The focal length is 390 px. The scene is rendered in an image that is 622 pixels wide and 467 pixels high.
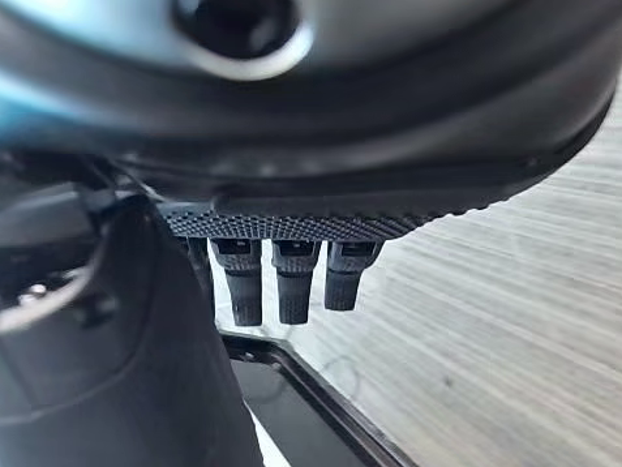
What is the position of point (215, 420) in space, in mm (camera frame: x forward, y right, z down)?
(66, -17, 33)

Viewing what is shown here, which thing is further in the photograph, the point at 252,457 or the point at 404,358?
the point at 404,358

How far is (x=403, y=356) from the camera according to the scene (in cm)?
85.4

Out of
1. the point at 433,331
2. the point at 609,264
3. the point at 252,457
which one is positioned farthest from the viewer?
the point at 433,331

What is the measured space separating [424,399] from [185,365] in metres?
0.836

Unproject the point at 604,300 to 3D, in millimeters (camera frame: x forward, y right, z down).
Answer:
(599, 425, 100)

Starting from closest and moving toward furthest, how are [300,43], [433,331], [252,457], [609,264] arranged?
[300,43]
[252,457]
[609,264]
[433,331]

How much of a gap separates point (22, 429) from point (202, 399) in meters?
0.026

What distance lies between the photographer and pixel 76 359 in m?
0.048

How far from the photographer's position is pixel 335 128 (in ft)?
0.179

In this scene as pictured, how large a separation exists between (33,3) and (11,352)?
0.040m

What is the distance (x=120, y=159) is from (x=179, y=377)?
34 millimetres

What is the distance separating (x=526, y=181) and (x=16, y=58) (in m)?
0.073

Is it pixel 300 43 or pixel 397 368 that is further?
pixel 397 368

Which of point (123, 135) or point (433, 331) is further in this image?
point (433, 331)

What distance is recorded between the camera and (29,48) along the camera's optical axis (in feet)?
0.138

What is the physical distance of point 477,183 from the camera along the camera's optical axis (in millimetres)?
67

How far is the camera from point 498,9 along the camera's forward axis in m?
0.048

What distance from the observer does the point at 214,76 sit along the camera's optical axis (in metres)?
0.048

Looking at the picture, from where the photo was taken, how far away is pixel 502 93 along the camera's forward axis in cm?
5.5

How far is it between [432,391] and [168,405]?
0.825 metres

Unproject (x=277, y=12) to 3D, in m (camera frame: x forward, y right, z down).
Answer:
(0.046, -0.004, -0.024)

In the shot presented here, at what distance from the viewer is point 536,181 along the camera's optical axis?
0.071m
